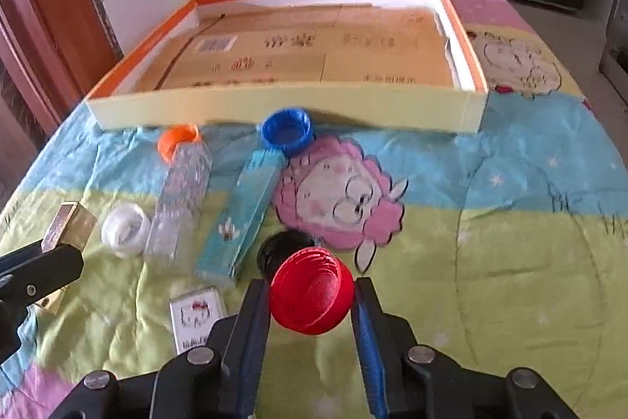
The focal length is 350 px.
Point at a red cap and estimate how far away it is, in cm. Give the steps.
Location: (310, 297)
Edge pixels: (286, 328), (336, 258)
Size in pixels = √((336 − 286)² + (328 − 258)²) = 86 px
True size ≈ 2.7 cm
Depth = focal length × true size / size in pixels = 350 × 2.7 / 86 = 11.0 cm
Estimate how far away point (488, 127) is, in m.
0.208
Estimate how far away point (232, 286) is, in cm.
15.8
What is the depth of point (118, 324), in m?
0.153
